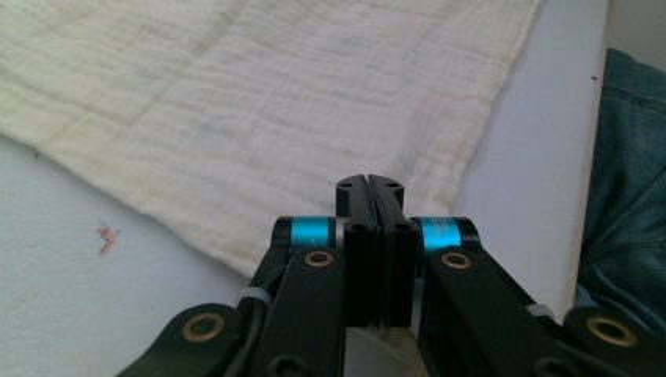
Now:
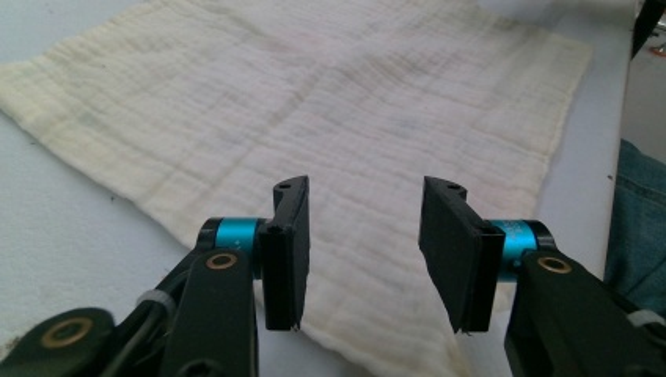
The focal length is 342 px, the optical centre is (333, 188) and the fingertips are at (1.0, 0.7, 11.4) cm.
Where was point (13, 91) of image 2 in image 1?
out of view
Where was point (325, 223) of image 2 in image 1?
[253, 151]
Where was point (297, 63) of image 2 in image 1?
out of view
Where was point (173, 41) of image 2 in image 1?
out of view
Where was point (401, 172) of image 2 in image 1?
[339, 90]
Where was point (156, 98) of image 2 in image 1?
[66, 38]
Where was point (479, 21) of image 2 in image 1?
out of view
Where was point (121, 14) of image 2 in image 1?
out of view
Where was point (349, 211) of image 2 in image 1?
[280, 135]
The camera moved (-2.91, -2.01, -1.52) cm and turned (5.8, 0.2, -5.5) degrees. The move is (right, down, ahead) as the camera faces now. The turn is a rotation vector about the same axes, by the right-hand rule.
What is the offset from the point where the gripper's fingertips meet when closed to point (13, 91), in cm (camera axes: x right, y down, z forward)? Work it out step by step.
Match in image 1: out of view, so can't triangulate
Depth ≈ 19.2 cm
Right of the camera = (x − centre x) × depth ÷ focal length = (13 − 333) × 19.2 ÷ 342 = -18.0 cm
Down from the camera = (y − centre y) × depth ÷ focal length = (91 − 188) × 19.2 ÷ 342 = -5.4 cm
From the fingertips = (right, down, depth) − fingertips = (-18.0, -5.4, 19.2) − (1.0, 0.7, 11.4) = (-19.0, -6.1, 7.8) cm
Would the fingertips close on that exact spot? no
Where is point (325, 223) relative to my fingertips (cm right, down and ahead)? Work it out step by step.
Match in image 1: (253, 151)
Lens distortion: small
Without the rotation = (253, 151) rotated by (-5.8, -0.2, 5.5) degrees = (255, 178)
Parallax in x = 255 − 325 = -70 px
Pixels from centre = 255 − 333 = -78 px
Depth = (focal length × move right − pixels from centre × move ahead) ÷ parallax = (342 × (-2.91) − (-78) × (-1.52)) ÷ (-70) = (-995.22 − 118.56) ÷ (-70) = -1113.78 ÷ (-70) = 15.9 cm
Right of the camera = (x − centre x) × depth ÷ focal length = (325 − 333) × 15.9 ÷ 342 = -0.4 cm
Down from the camera = (y − centre y) × depth ÷ focal length = (223 − 188) × 15.9 ÷ 342 = 1.6 cm
From the fingertips = (right, down, depth) − fingertips = (-0.4, 1.6, 15.9) − (1.0, 0.7, 11.4) = (-1.4, 0.9, 4.5) cm
Would the fingertips close on that exact spot? no
